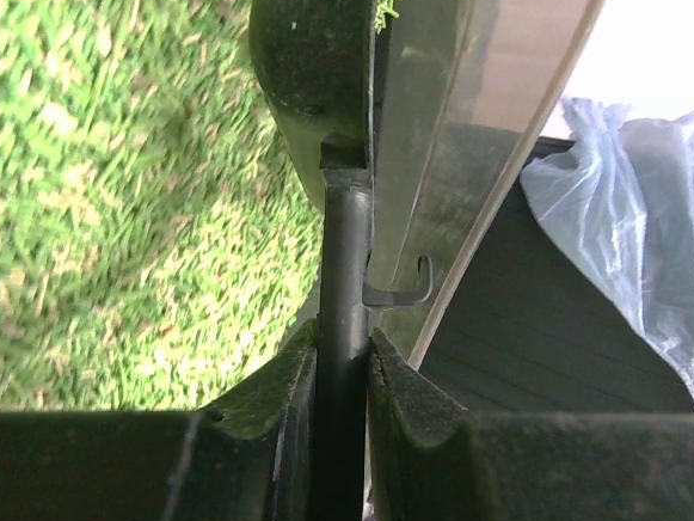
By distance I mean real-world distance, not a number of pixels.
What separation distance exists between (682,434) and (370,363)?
0.081m

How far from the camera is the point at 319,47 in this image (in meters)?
0.098

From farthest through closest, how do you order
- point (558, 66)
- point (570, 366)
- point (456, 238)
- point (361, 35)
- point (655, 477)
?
point (570, 366)
point (456, 238)
point (558, 66)
point (361, 35)
point (655, 477)

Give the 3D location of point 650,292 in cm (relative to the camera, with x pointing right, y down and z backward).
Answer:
(12.4, 1.3, -18.9)

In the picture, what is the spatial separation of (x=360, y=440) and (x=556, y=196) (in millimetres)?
153

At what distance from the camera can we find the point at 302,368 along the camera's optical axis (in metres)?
0.102

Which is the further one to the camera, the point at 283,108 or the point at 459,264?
the point at 459,264

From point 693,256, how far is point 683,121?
9.1cm

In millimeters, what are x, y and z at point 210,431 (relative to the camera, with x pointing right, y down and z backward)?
(-11, 14, -39)

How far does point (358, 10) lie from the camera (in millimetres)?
91

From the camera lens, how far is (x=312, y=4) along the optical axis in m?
0.094

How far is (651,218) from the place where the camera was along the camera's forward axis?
0.651ft

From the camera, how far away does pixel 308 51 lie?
0.099m

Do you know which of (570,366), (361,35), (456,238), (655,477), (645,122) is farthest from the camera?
(645,122)

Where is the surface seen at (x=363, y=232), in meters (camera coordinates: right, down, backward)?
(0.005, -0.008, -0.128)

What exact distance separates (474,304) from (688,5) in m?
0.489

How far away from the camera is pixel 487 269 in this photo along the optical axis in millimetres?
231

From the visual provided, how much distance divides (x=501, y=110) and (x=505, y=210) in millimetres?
68

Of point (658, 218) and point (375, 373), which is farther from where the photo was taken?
point (658, 218)

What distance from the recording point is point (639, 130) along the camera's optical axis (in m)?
0.236

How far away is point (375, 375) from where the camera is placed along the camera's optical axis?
99mm

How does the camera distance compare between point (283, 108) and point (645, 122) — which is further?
point (645, 122)

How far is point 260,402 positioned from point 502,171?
0.132 meters
